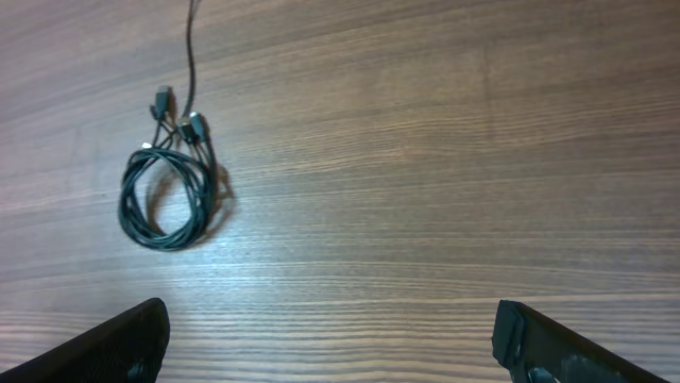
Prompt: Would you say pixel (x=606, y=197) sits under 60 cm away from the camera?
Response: yes

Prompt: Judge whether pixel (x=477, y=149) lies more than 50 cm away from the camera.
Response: no

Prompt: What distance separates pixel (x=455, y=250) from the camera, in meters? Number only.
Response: 0.28

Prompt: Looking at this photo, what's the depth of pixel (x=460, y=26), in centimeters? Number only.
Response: 33

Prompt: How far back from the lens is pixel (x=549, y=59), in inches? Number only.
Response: 12

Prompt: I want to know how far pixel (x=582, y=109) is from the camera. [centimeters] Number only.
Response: 28

